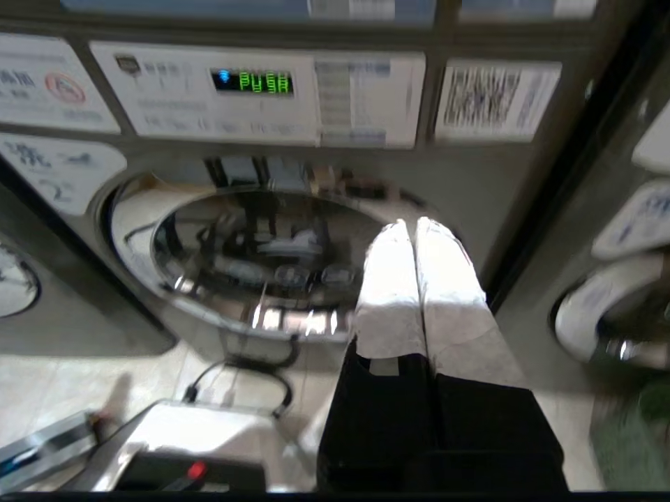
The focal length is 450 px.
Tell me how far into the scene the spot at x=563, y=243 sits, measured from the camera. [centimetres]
58.9 centimetres from the camera.

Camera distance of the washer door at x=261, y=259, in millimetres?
Around 717 millimetres.

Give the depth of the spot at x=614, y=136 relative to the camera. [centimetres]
It's 43.8 centimetres away.

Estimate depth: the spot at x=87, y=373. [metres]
Looks like 1.245 metres.

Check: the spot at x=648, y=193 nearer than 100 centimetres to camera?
Yep.

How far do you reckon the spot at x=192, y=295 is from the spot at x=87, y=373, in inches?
Estimated: 24.8 inches.

